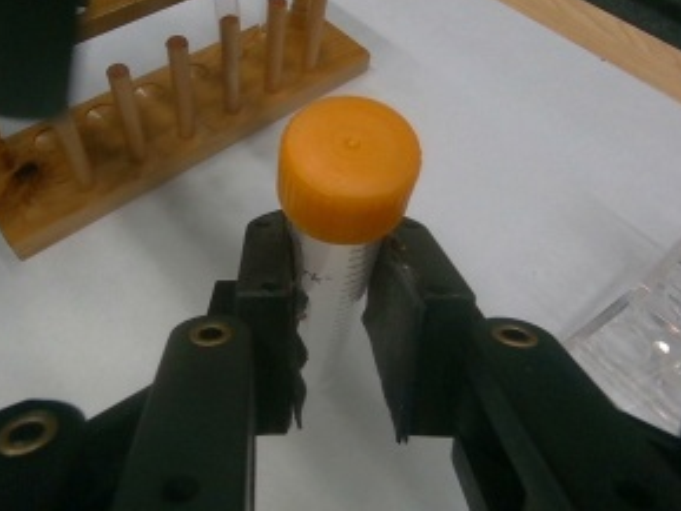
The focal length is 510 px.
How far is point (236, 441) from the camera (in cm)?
5.3
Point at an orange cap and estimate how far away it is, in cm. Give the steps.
Pixel: (349, 151)
Edge pixels: (349, 97), (349, 243)
Span in the image = 243 − 97 = 146 px
Physical span ≈ 1.8 cm
Distance from the camera = focal length × physical span ÷ span in the image = 510 × 1.8 ÷ 146 = 6.3 cm
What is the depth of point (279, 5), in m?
0.26
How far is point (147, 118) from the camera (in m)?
0.29
